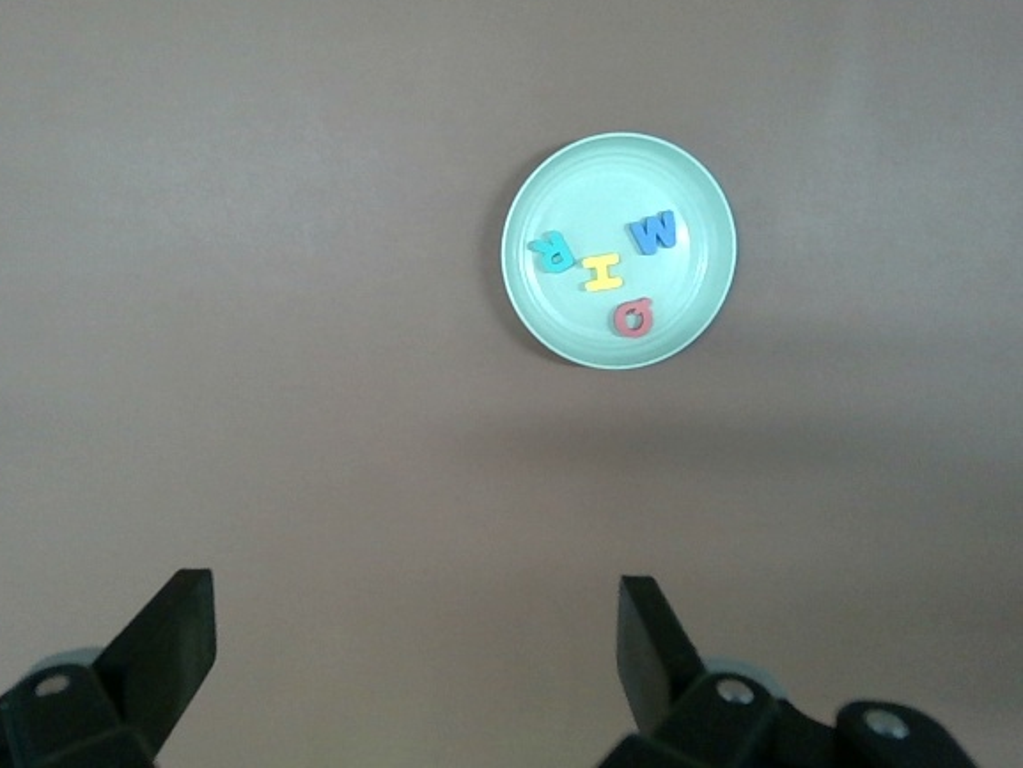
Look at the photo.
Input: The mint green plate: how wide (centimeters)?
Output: 19.8 centimeters
